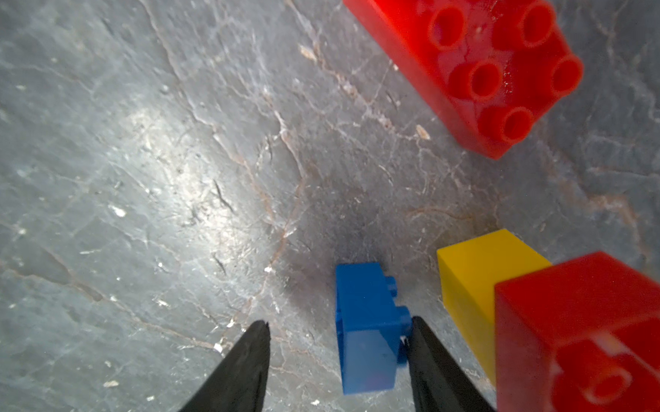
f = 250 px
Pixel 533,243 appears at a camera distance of 11.5 cm.
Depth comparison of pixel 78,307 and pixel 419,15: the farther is pixel 78,307.
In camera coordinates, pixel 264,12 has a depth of 7.3 cm.
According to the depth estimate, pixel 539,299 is 6.3 cm from the camera.
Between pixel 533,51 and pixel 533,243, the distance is 8.4 cm.
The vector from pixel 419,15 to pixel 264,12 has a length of 4.4 cm.
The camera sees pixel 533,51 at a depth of 6.5 cm.
